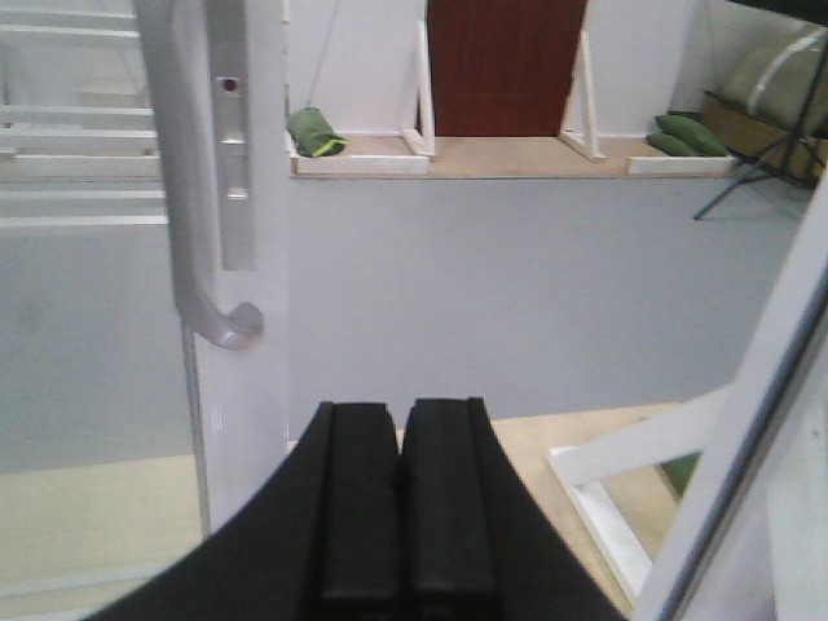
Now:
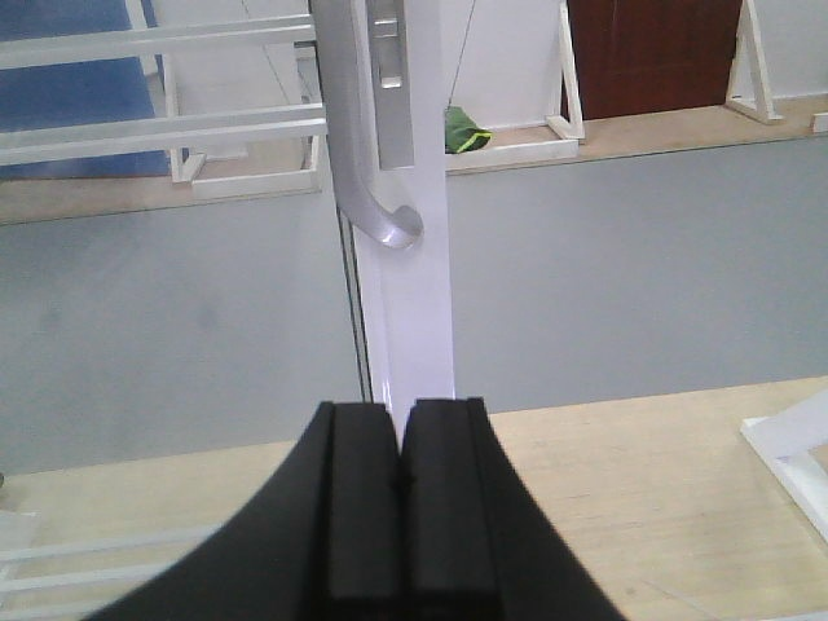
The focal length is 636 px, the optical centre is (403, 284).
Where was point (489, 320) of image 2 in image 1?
[332, 338]
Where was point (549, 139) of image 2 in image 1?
[402, 152]
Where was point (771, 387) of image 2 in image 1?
[574, 414]
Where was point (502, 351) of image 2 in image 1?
[342, 371]
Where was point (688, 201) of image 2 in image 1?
[521, 229]
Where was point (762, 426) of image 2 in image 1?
[565, 455]
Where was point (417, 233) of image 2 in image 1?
[256, 331]
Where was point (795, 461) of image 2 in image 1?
[588, 489]
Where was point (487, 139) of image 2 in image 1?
[343, 146]
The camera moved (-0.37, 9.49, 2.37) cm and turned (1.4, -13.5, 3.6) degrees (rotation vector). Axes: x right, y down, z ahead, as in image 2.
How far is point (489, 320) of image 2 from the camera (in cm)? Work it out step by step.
Same point in image 1: (332, 338)
Lens distortion: small
Without the rotation = (332, 338) rotated by (-1.4, 13.5, -3.6) degrees = (487, 354)
Parallax in y = 354 - 320 = 34 px
Pixels from centre = 354 - 284 = 70 px
Depth = (focal length * move down - pixels from centre * move ahead) / parallax = (636 * 9.49 - 70 * 2.37) / 34 = (6035.64 - 165.9) / 34 = 5869.74 / 34 = 172.6 cm
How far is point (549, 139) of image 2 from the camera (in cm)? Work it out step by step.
Same point in image 1: (402, 152)
Lens distortion: small
Without the rotation = (402, 152) rotated by (-1.4, 13.5, -3.6) degrees = (546, 160)
Parallax in y = 160 - 139 = 21 px
Pixels from centre = 160 - 284 = -124 px
Depth = (focal length * move down - pixels from centre * move ahead) / parallax = (636 * 9.49 - (-124) * 2.37) / 21 = (6035.64 - (-293.88)) / 21 = 6329.52 / 21 = 301.4 cm
